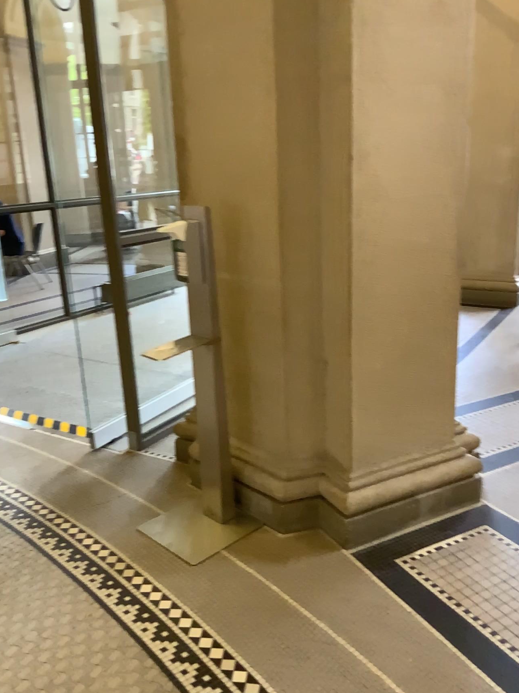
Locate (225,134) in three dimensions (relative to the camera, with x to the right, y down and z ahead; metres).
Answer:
(-0.13, -0.83, 2.53)

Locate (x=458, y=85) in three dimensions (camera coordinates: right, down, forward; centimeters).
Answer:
(74, -96, 238)

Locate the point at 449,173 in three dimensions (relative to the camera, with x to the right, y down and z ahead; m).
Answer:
(0.73, -0.66, 2.47)

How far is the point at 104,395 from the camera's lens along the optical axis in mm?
4395

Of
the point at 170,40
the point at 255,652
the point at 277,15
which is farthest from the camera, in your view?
the point at 170,40

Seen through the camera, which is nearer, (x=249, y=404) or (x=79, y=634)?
(x=79, y=634)

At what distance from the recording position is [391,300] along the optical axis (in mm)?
2482

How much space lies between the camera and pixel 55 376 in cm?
466

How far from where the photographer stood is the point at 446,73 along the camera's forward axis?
2344mm

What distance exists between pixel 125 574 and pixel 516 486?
1803 millimetres

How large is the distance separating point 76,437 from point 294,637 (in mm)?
2100

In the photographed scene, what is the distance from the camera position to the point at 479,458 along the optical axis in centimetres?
326

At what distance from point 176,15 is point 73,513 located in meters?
2.17

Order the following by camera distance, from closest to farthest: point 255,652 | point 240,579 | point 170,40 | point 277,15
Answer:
point 255,652, point 277,15, point 240,579, point 170,40

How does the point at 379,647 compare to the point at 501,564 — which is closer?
the point at 379,647

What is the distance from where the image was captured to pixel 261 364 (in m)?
2.66

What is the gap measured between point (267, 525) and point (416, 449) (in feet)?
2.32

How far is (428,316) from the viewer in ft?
8.50

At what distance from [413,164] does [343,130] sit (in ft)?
1.00

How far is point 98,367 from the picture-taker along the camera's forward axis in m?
4.83

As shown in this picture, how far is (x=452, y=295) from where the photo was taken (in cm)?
264

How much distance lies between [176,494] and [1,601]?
0.91 metres

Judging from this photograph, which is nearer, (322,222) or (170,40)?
(322,222)
